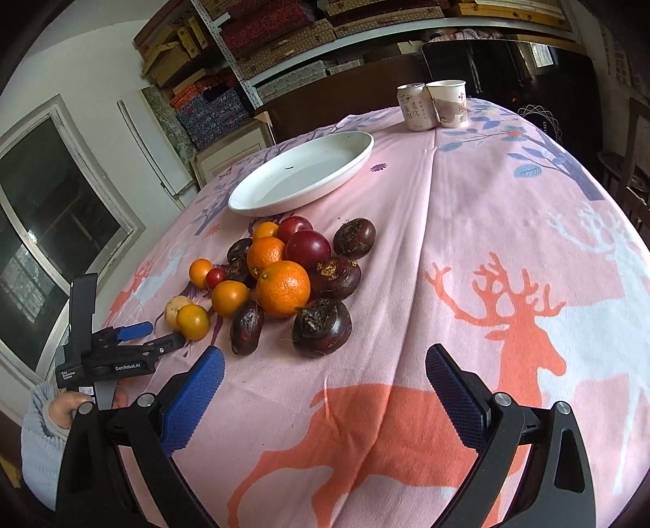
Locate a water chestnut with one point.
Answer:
[321, 327]

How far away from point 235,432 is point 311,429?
0.199ft

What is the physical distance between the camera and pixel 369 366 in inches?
5.90

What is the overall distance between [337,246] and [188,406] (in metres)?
0.180

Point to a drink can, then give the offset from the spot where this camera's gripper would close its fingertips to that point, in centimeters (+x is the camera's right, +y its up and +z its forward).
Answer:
(414, 106), offset (15.2, 33.7, 21.7)

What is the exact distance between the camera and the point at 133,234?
115.1 centimetres

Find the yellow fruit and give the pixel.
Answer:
(175, 309)

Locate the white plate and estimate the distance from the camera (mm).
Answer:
[302, 176], 406 mm

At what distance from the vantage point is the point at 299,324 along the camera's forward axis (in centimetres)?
16.6

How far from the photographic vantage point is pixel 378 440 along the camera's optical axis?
11.4 centimetres

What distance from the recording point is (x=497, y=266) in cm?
15.5

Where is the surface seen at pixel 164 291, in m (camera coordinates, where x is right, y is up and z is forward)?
(-0.270, -0.023, 0.352)

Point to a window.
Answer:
(44, 227)

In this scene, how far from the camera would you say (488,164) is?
0.755ft

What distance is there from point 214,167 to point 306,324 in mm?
1561

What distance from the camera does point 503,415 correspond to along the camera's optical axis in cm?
5.4

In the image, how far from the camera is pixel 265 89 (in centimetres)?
105.7

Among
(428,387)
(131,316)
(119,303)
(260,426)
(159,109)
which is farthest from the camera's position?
(159,109)

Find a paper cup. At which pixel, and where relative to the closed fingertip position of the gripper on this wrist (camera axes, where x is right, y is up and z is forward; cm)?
(447, 103), offset (20.1, 32.8, 18.1)

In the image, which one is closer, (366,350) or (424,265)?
(366,350)

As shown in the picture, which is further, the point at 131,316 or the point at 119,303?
the point at 119,303

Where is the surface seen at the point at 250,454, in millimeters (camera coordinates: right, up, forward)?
(-51, -118, 130)

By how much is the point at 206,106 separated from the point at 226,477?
5.806 feet
